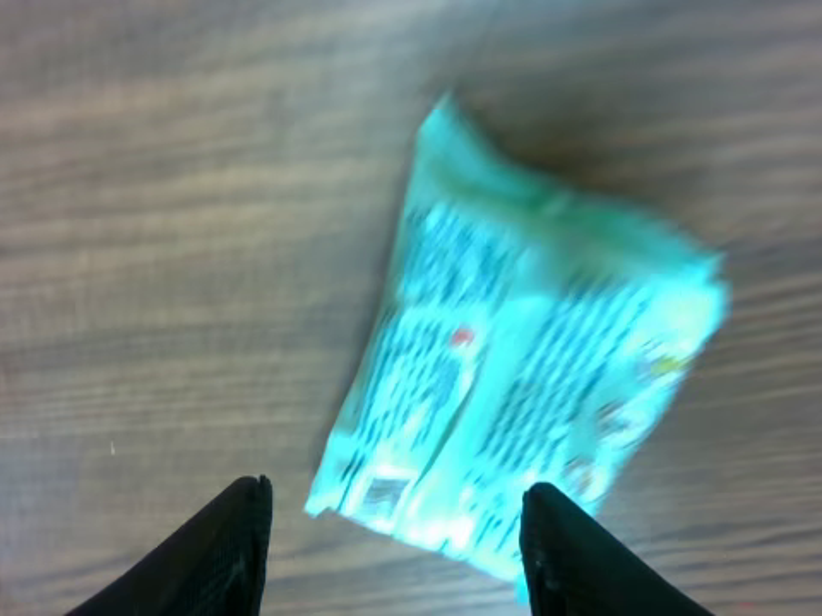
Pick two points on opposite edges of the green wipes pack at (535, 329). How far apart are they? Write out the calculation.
Actual size ≈ 10.7 cm
Edges: (459, 558), (582, 193)
Size in pixels = sqrt((582 - 459)^2 + (558 - 193)^2) = 385 px
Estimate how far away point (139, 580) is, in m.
0.060
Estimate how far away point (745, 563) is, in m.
0.172
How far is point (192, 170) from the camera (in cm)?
15.2
